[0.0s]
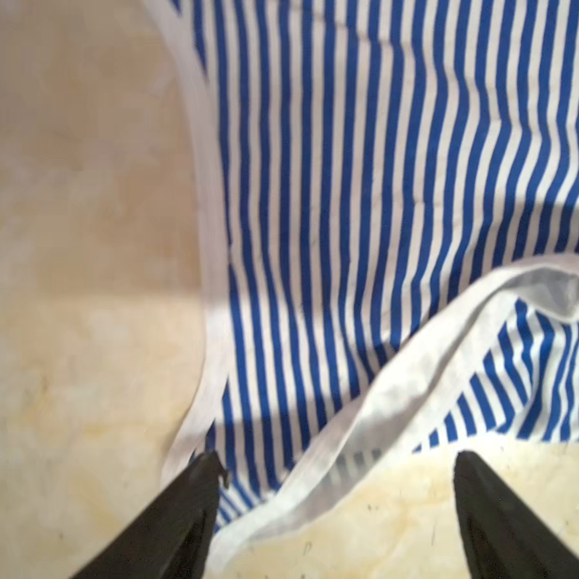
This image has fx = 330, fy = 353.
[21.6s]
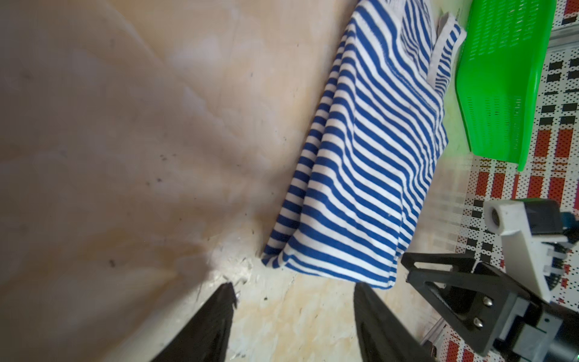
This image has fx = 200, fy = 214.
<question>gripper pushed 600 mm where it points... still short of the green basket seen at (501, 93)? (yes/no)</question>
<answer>No.</answer>
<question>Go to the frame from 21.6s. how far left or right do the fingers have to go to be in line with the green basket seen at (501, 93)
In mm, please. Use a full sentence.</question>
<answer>Measured left/right from the fingertips, the green basket seen at (501, 93) sits 331 mm to the right.</answer>
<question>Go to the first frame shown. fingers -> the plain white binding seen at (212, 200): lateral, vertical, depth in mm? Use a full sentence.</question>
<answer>For the jaws to reach the plain white binding seen at (212, 200), they need to travel 54 mm to the left, 54 mm up and 89 mm forward.</answer>
